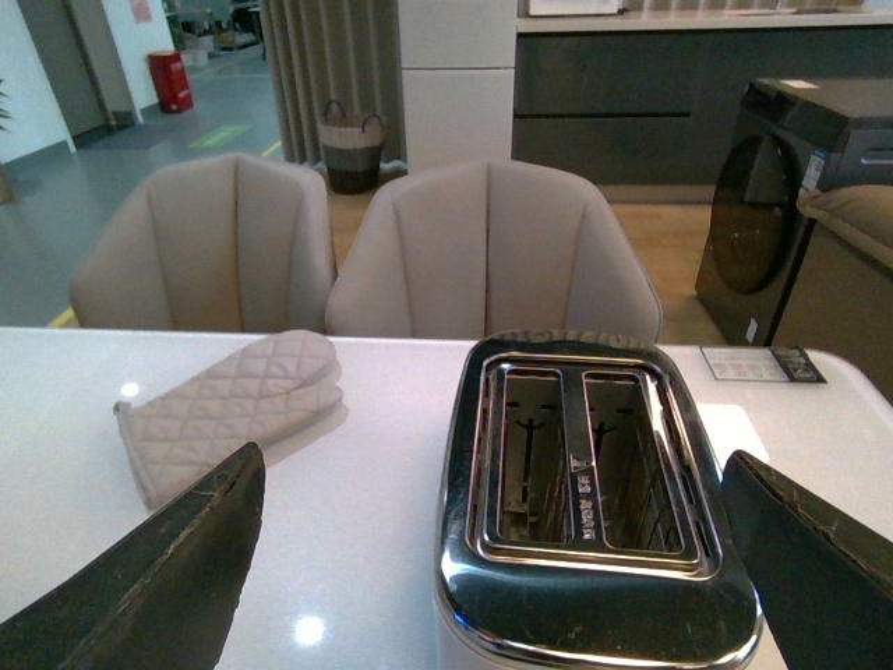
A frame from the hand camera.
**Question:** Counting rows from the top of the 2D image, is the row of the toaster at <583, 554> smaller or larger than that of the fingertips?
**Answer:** larger

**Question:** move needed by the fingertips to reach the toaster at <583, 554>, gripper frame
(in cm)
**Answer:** right: 5.7 cm, then down: 14.9 cm, then forward: 10.1 cm

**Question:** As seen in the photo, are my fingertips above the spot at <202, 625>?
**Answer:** yes

